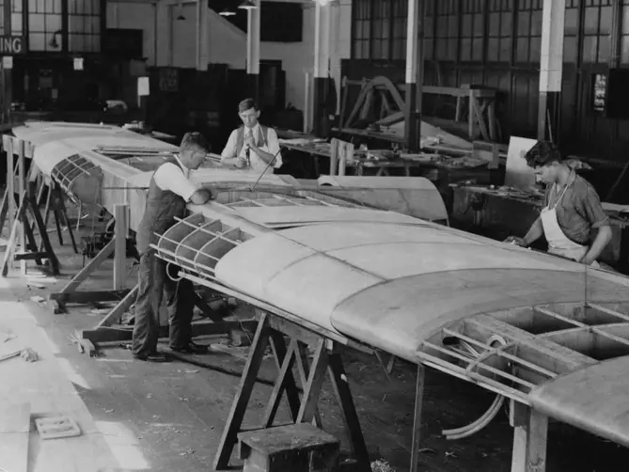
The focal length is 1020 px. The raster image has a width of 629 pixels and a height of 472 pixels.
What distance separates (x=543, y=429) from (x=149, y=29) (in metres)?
23.8

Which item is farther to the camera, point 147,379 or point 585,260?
point 147,379

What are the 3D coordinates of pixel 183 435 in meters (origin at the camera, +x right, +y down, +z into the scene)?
(-0.85, 1.30, 6.69)

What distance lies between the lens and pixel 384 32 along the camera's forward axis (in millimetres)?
22904

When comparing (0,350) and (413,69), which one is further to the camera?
(413,69)

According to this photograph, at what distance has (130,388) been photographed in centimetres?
767

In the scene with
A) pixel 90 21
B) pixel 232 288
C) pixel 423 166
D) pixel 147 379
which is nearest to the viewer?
pixel 232 288

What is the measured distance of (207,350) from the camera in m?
8.71

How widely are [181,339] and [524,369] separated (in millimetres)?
5009

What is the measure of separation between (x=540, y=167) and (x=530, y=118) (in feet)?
37.7

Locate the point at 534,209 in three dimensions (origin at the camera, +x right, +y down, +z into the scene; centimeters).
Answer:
(239, -29, 1114)

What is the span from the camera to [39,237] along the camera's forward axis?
543 inches

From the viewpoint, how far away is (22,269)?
11.7 m

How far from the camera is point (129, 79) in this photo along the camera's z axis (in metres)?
22.9

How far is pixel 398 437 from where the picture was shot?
6.69 m

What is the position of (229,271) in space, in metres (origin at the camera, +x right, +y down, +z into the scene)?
(-0.48, 0.20, 5.84)

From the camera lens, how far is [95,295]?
10.1 metres

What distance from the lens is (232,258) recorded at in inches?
235

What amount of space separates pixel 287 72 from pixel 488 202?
1506 centimetres

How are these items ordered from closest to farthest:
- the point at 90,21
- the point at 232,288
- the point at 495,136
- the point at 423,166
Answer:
the point at 232,288
the point at 423,166
the point at 495,136
the point at 90,21

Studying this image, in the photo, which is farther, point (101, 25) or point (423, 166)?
point (101, 25)

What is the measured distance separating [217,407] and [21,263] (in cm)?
530

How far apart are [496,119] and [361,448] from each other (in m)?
12.8
